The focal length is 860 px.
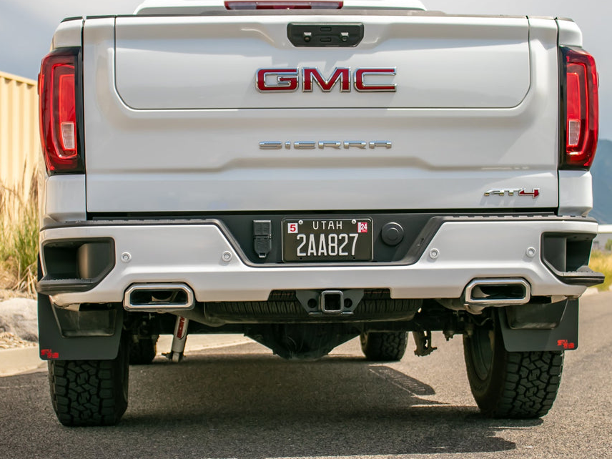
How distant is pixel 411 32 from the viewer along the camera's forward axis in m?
3.91

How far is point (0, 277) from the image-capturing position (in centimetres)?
973

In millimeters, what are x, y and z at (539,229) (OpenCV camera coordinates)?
(1042, -1, 3839)

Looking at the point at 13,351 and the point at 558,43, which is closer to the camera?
the point at 558,43

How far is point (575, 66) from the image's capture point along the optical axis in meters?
3.97

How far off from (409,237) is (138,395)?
2964 millimetres

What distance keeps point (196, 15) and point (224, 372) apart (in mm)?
4067

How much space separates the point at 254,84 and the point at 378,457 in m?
1.79

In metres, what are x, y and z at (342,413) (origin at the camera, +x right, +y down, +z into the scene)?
(0.22, 1.12, 5.19)

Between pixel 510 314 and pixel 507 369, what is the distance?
446 mm

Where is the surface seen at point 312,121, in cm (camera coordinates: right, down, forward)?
(3, -49, 388)

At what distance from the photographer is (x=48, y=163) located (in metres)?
3.84

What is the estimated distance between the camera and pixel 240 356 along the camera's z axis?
8633 millimetres

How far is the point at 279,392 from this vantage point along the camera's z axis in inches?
242

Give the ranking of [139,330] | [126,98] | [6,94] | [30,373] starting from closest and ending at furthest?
[126,98]
[139,330]
[30,373]
[6,94]

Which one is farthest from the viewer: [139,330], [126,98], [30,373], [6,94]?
[6,94]

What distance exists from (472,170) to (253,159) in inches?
39.7

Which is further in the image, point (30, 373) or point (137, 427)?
point (30, 373)

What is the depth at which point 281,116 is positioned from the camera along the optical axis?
152 inches

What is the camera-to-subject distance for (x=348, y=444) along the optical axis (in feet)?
13.8

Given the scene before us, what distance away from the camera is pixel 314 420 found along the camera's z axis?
4931mm

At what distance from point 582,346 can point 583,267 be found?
5.91 metres

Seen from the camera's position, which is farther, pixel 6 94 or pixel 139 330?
pixel 6 94
